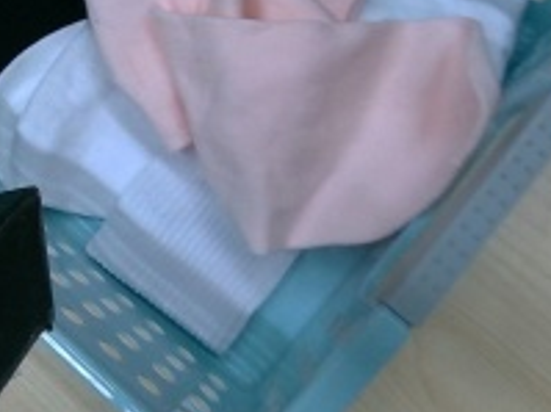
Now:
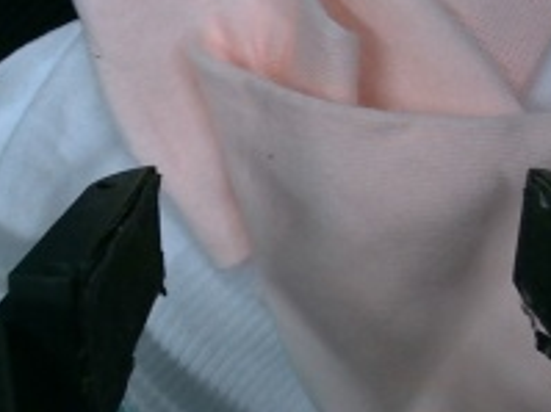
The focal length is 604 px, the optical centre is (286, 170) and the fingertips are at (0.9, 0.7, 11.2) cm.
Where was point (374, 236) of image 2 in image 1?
[256, 89]
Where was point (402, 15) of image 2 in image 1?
out of view
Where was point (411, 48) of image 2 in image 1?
out of view
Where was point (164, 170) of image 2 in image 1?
[136, 89]
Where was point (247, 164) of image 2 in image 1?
[186, 72]
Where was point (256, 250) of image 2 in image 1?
[194, 134]
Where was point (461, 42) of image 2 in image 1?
out of view
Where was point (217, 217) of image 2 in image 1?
[169, 116]
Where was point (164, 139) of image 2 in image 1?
[136, 72]
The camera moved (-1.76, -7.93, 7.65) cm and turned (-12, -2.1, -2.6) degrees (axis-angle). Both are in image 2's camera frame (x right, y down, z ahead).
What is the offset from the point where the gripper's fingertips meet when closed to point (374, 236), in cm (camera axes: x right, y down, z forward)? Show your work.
Same point in image 1: (256, 89)
Lens distortion: small
Without the rotation = (256, 89) rotated by (12, 2.1, 2.6) degrees = (284, -46)
Disparity in y = -46 − 236 = -282 px
Pixels from centre = -46 − 170 = -216 px
Depth = (focal length × move down − pixels from centre × move ahead) ÷ disparity = (604 × (-7.93) − (-216) × 7.65) ÷ (-282) = (-4789.72 − (-1652.4)) ÷ (-282) = -3137.32 ÷ (-282) = 11.1 cm
Right of the camera = (x − centre x) × depth ÷ focal length = (374 − 286) × 11.1 ÷ 604 = 1.6 cm
Down from the camera = (y − centre y) × depth ÷ focal length = (236 − 170) × 11.1 ÷ 604 = 1.2 cm
Offset = (right, down, depth) − fingertips = (1.6, 1.2, 11.1) − (0.9, 0.7, 11.2) = (0.7, 0.5, -0.1) cm
Between the fingers? yes
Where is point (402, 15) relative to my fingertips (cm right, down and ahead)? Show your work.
Same point in image 1: out of view, so can't triangulate
Estimated depth ≈ 12.2 cm
Right of the camera = (x − centre x) × depth ÷ focal length = (402 − 286) × 12.2 ÷ 604 = 2.3 cm
Down from the camera = (y − centre y) × depth ÷ focal length = (15 − 170) × 12.2 ÷ 604 = -3.1 cm
Offset = (right, down, depth) − fingertips = (2.3, -3.1, 12.2) − (0.9, 0.7, 11.2) = (1.4, -3.8, 1.0) cm
Between the fingers? no
